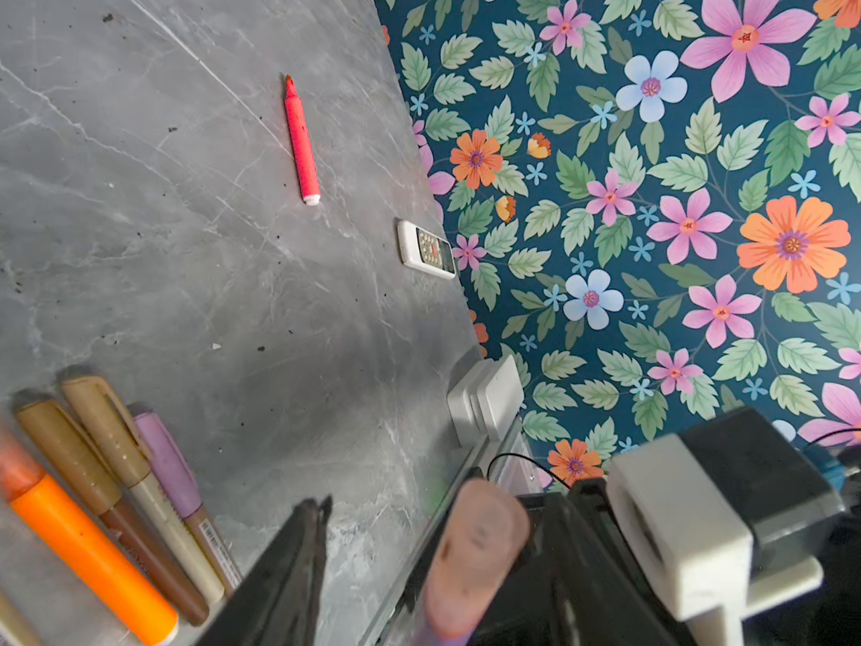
| left or right the cap @ (58, 435) | Left |
| TCP to the cap @ (58, 435) along tool axis | 85 mm |
